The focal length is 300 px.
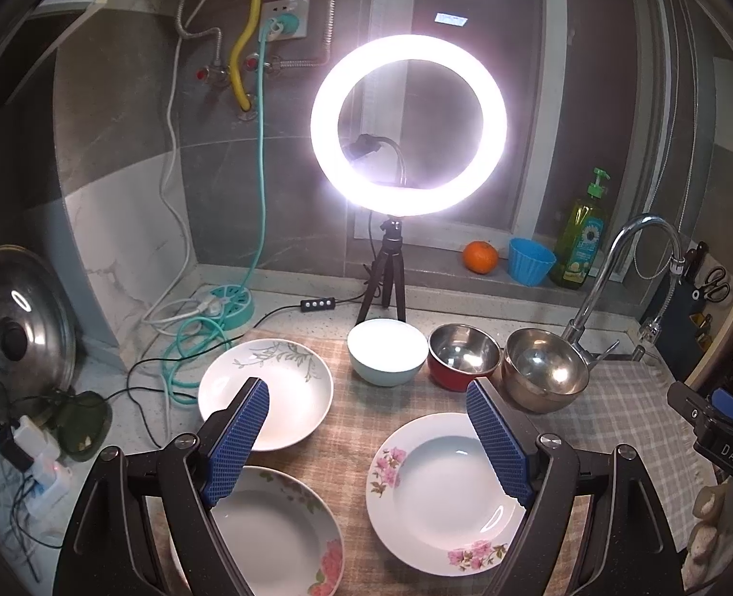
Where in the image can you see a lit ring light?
(407, 126)

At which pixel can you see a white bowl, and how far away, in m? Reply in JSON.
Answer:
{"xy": [386, 349], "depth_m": 0.384}

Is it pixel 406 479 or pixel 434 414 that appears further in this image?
pixel 434 414

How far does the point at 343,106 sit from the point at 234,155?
28.5cm

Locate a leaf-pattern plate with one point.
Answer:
[272,395]

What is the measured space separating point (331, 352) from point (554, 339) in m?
0.36

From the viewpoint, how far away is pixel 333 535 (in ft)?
0.69

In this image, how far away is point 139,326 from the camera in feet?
1.39

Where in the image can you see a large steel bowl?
(543, 383)

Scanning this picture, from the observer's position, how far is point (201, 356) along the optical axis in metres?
0.45

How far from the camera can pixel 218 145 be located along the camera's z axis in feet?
1.50

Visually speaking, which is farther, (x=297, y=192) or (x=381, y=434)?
(x=297, y=192)

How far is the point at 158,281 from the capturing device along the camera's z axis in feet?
1.58

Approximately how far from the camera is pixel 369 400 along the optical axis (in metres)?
0.38

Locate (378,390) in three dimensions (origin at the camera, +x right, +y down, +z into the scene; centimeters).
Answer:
(1.6, 12.8, 39.6)

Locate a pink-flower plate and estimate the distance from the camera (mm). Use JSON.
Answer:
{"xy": [445, 494], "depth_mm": 269}

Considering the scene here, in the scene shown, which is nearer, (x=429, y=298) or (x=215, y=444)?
(x=215, y=444)

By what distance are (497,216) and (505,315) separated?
0.23m

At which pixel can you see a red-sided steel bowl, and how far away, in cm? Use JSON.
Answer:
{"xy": [463, 360], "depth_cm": 43.3}

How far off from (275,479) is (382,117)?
625 mm

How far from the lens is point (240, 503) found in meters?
0.24

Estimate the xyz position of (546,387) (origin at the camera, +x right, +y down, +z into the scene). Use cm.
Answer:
(27.8, 13.8, 38.0)

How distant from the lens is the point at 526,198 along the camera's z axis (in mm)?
576
